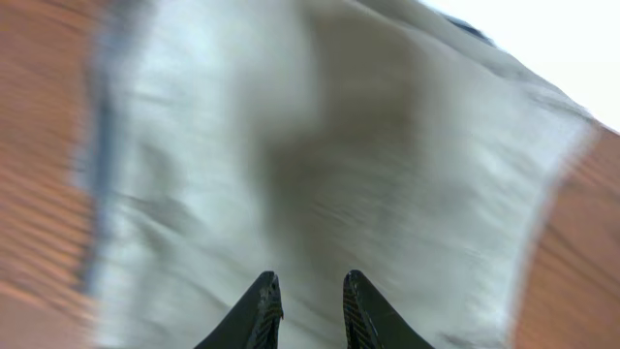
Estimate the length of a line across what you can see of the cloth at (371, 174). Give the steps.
Physical size: about 39.5 cm
Edges: (109, 174), (562, 174)
Apparent size = 562 - 109 = 453 px
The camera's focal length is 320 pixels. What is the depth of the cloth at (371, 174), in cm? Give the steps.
Distance from the camera = focal length * physical size / apparent size = 320 * 39.5 / 453 = 27.9 cm
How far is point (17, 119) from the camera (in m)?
0.24
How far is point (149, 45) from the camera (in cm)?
24.9
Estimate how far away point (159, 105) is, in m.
0.24
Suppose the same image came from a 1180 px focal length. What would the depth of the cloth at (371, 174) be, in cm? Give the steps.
Distance from the camera = focal length * physical size / apparent size = 1180 * 39.5 / 453 = 102.9 cm
